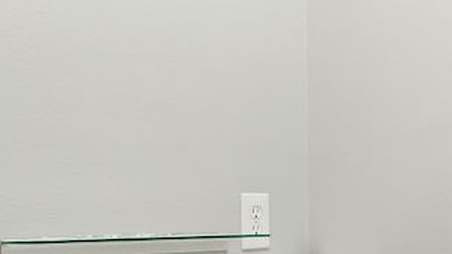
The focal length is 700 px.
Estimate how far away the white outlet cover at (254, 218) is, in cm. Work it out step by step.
Edge pixels: (254, 193), (256, 250)
Actual size: about 13.8 cm
Size in the image = sqrt((256 - 254)^2 + (250 - 193)^2) = 57 px
Distance from the camera = focal length * actual size / size in the image = 700 * 13.8 / 57 = 169.5 cm
